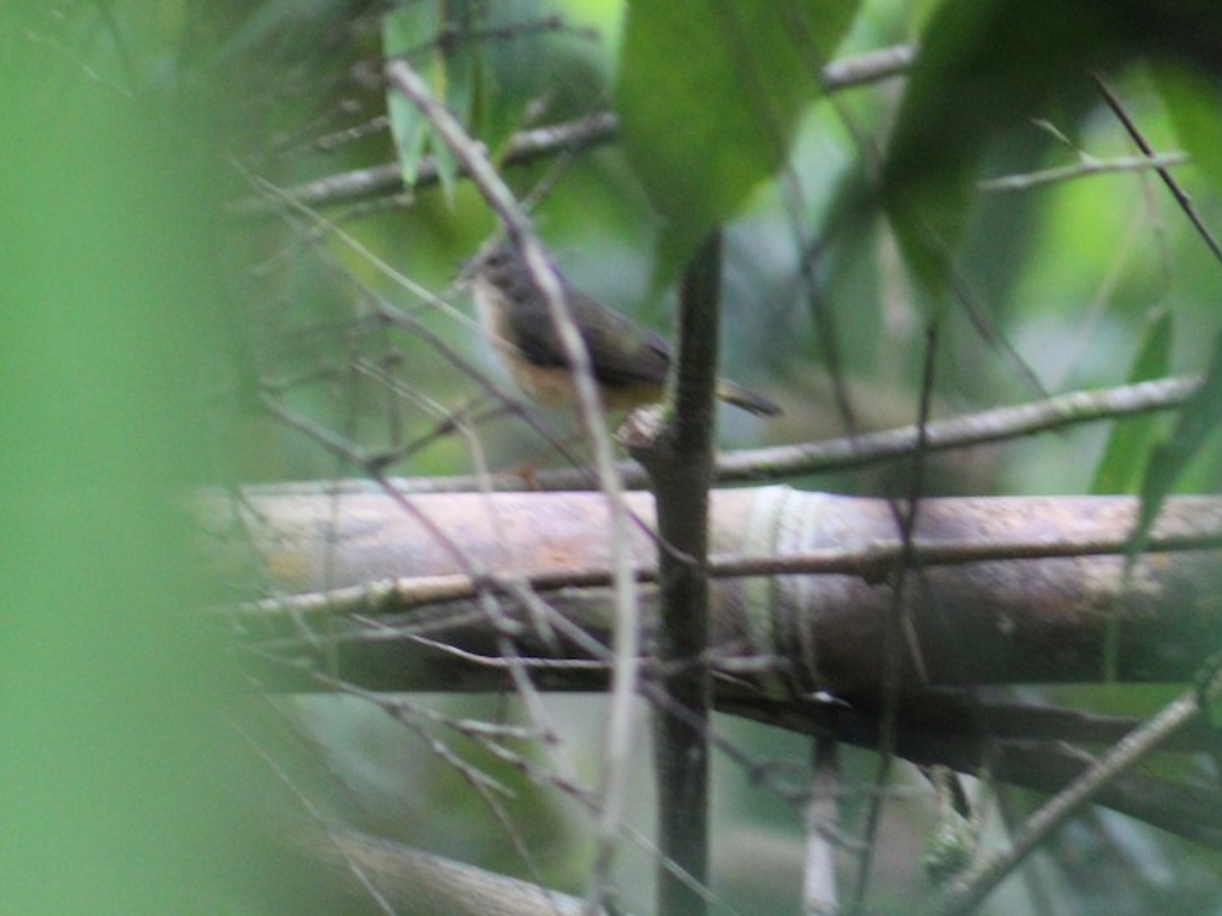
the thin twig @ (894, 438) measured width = 0.010 m
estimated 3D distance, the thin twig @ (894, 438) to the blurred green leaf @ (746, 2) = 0.451 m
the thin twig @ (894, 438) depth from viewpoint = 1.136 m
